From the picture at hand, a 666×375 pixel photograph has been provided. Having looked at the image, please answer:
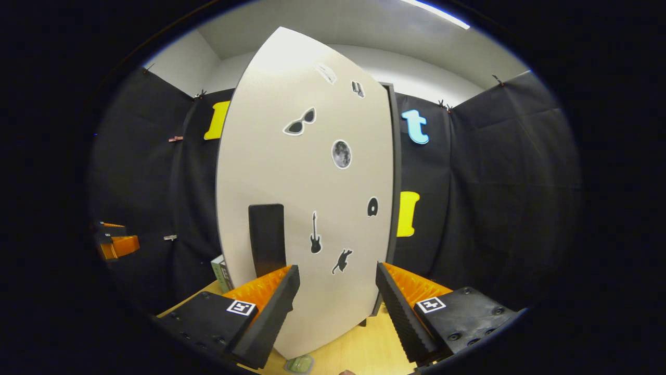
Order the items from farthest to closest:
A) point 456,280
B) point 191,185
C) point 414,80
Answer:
point 191,185
point 414,80
point 456,280

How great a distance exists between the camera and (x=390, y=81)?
16.93 inches

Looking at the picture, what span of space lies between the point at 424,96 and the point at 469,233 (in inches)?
19.77

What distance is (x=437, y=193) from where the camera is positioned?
0.40 meters

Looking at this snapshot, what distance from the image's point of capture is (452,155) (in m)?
0.40

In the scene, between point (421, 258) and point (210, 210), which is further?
point (210, 210)

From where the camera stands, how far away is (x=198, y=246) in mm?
518

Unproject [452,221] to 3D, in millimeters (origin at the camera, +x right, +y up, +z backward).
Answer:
(333, -94, -378)

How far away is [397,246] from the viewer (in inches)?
15.64

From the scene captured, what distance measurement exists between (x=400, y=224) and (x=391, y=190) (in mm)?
264

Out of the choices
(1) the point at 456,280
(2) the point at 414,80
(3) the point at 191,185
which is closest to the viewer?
(1) the point at 456,280

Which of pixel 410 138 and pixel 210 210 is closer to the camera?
pixel 410 138

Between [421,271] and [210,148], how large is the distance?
1017 millimetres

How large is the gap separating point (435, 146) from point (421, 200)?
18.3cm

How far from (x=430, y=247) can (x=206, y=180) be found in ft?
3.08

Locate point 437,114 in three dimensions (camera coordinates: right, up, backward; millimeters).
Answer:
(333, 278, -409)

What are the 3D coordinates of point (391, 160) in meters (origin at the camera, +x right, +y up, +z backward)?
(0.062, 0.038, -0.171)

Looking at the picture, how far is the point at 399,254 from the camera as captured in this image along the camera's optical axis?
397mm

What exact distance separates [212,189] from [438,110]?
97.8 cm

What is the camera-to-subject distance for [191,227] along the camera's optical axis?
51.8cm

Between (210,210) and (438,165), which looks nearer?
(438,165)

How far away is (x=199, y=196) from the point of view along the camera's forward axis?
60.2 cm

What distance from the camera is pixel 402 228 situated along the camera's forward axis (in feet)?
1.30
